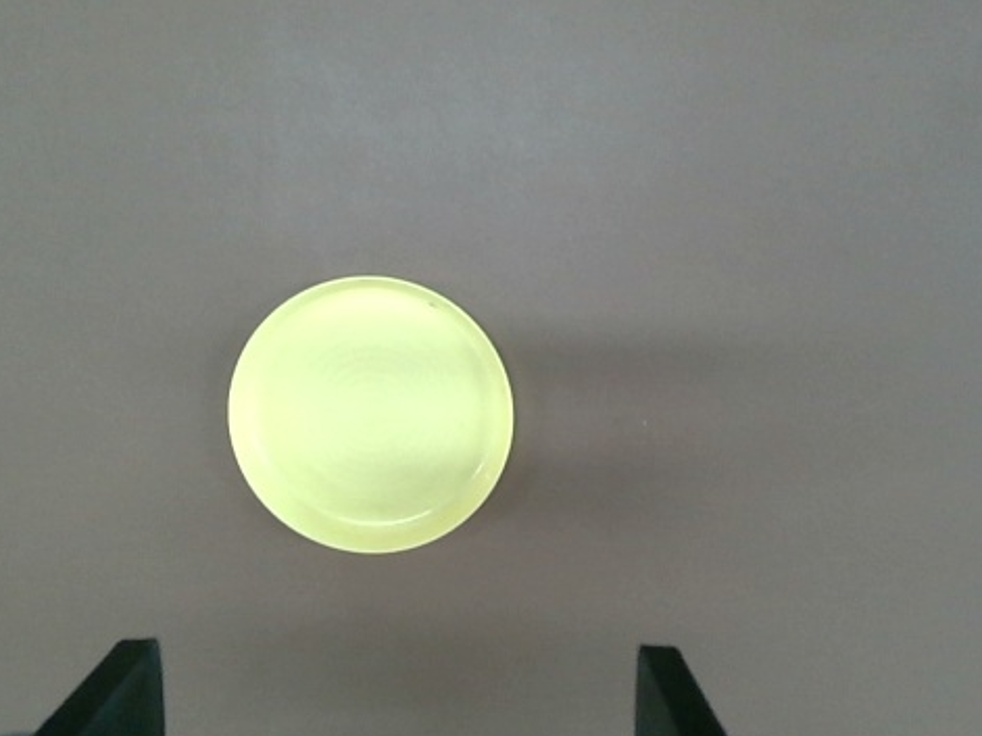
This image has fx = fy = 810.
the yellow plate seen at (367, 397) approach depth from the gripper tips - 37.8 centimetres
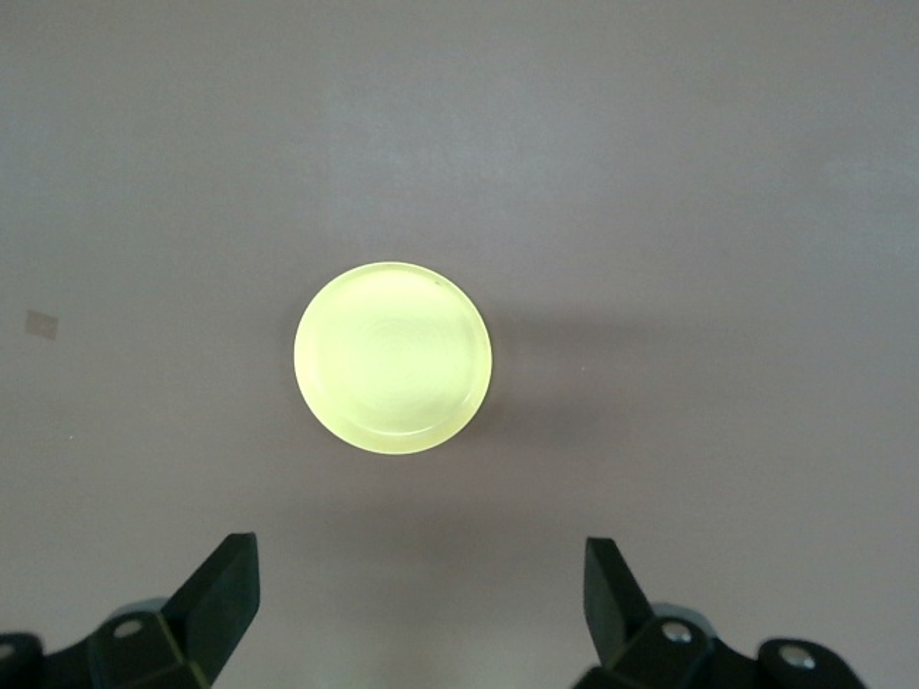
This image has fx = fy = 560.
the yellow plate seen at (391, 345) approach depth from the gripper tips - 37.6 centimetres
